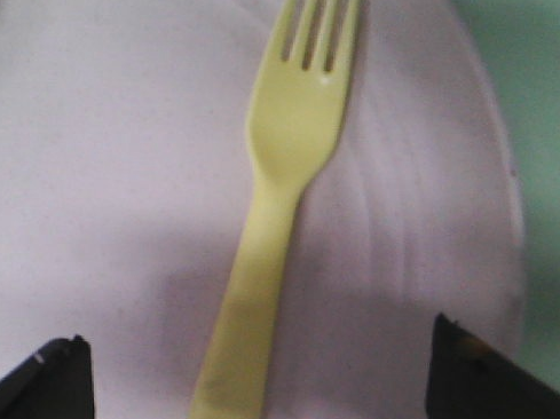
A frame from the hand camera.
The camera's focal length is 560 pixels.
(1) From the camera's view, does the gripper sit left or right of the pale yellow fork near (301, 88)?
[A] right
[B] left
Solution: B
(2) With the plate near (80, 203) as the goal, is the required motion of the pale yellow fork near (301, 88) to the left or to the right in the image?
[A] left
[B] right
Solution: A
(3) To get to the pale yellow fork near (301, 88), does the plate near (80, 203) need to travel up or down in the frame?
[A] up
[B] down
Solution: A
